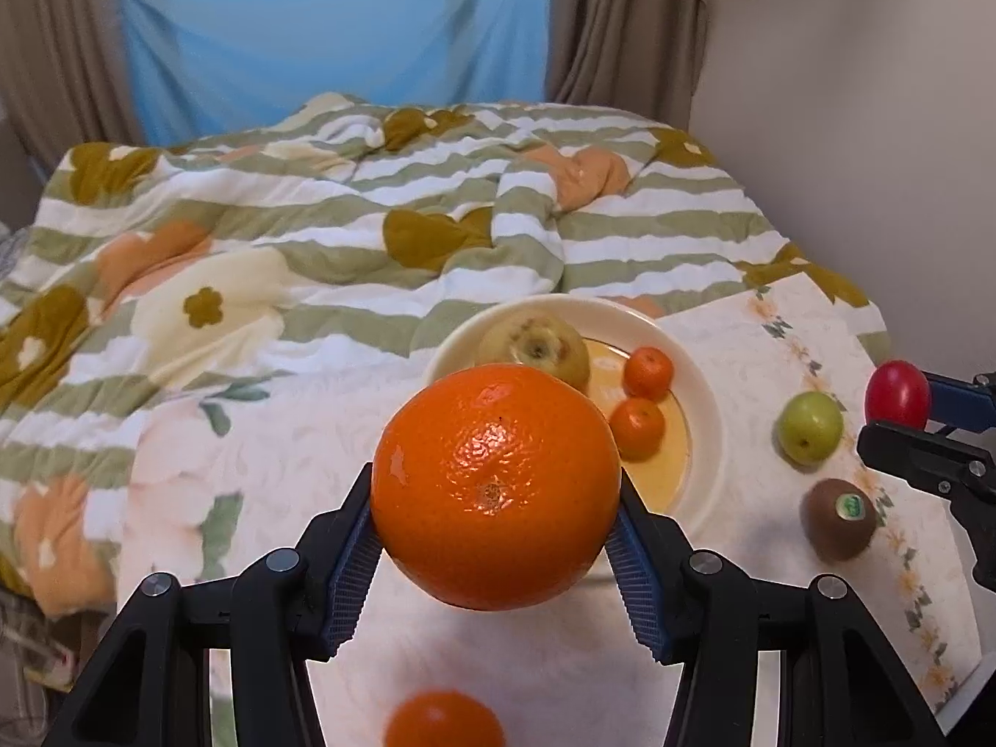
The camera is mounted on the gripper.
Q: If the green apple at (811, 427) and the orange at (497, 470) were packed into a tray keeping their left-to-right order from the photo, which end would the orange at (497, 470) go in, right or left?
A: Left.
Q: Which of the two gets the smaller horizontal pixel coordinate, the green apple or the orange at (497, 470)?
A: The orange.
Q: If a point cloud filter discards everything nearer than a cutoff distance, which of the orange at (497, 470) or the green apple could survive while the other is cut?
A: The green apple.
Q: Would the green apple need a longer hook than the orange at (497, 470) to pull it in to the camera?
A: Yes.
